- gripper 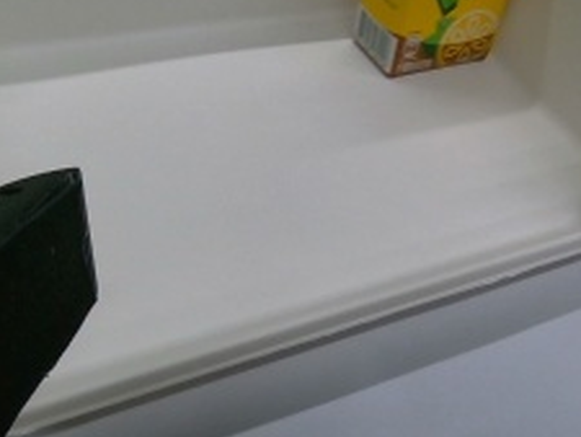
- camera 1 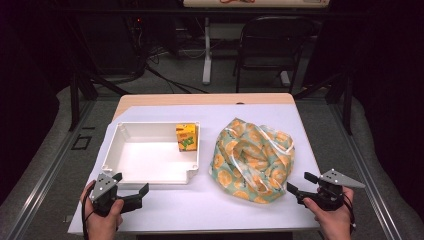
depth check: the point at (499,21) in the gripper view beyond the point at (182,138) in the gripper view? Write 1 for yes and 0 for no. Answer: 1
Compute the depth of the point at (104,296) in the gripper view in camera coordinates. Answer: ~18.7cm.
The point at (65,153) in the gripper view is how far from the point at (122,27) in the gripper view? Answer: ~9.0cm.
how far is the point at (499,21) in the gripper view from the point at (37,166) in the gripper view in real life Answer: ~23.2cm.
